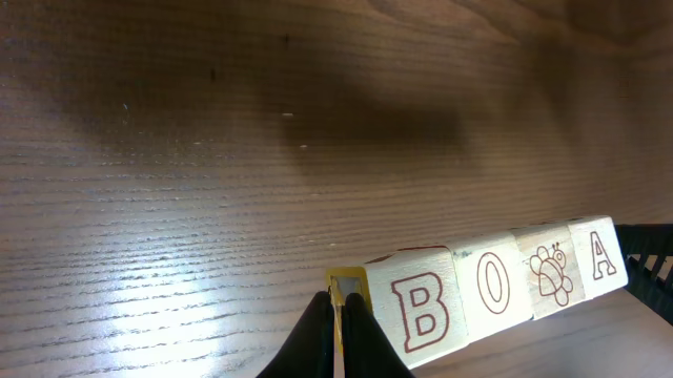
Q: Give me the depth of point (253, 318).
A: Roughly 18.1 cm from the viewpoint.
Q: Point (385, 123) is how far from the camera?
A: That's 19.3 cm.
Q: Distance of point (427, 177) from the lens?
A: That's 21.4 cm.
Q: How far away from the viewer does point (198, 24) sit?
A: I'd say 14.4 cm.
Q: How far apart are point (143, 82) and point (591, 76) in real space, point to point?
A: 31.3 cm or so.
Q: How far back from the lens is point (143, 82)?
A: 13.9 cm or so.
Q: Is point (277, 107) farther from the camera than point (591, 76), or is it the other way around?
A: My answer is point (591, 76).
